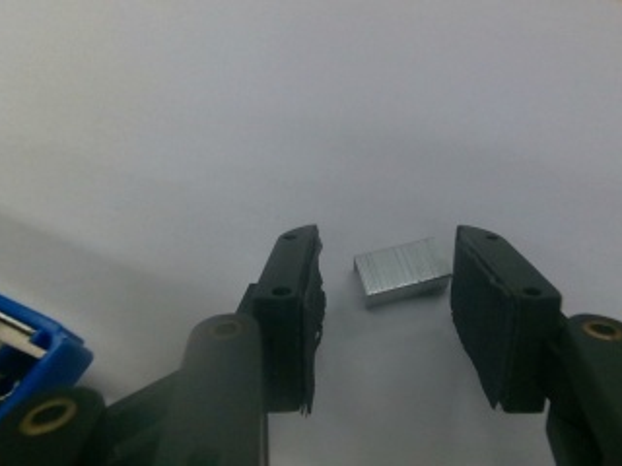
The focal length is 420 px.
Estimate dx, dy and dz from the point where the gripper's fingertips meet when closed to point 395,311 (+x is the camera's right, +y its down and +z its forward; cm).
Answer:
(0.4, 1.5, 0.2)

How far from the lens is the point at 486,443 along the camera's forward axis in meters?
0.09

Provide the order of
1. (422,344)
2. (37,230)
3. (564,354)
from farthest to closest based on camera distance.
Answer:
(37,230) → (422,344) → (564,354)

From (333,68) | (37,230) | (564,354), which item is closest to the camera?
(564,354)

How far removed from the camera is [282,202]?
135 millimetres

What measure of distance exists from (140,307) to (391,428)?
7.3 centimetres

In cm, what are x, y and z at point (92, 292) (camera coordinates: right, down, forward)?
(-6.0, 1.7, 12.3)

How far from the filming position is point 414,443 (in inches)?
3.77

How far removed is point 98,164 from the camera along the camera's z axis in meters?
0.15

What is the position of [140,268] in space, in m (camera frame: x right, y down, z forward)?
(-0.048, 0.010, 0.126)

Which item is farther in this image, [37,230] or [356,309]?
[37,230]

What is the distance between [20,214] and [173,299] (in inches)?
2.40

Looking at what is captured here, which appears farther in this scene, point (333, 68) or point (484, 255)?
point (333, 68)

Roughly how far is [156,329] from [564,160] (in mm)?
139

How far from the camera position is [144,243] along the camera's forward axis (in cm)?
13.0

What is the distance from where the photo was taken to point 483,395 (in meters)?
0.10

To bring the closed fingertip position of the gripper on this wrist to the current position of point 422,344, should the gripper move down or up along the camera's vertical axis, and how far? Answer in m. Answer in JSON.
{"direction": "down", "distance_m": 0.023}

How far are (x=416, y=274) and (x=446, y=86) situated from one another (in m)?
0.09

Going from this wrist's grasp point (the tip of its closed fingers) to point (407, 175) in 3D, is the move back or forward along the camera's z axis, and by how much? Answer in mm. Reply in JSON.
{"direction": "forward", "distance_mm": 27}

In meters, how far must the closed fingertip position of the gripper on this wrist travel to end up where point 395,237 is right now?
0.02

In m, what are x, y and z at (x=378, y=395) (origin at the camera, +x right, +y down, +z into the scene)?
(0.017, 0.040, 0.102)

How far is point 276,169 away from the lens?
143 mm

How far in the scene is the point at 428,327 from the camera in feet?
0.36

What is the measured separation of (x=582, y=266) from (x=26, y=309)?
0.14 meters

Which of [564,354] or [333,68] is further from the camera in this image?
[333,68]

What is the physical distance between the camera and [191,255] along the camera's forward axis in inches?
5.01
